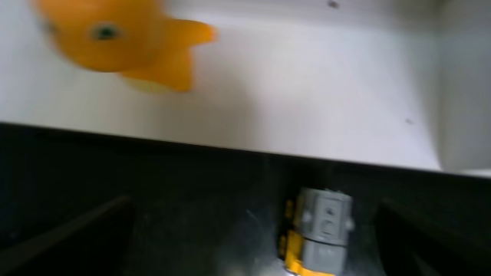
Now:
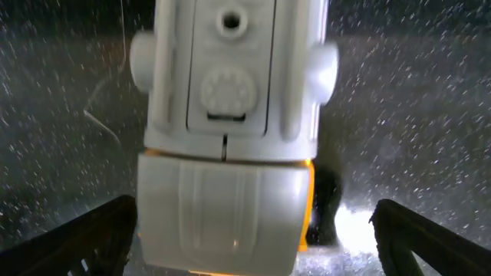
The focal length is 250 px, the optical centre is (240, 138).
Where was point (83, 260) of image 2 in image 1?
on the gripper
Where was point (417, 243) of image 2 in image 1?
on the gripper
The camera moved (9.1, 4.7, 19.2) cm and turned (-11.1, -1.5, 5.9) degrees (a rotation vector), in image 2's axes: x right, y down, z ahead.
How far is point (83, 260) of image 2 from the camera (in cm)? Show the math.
Match in image 1: it moves with the camera, so can't triangulate
Depth by eye ~ 7.1 cm
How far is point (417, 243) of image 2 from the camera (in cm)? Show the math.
Match in image 1: it moves with the camera, so can't triangulate
Depth by eye ~ 7.1 cm
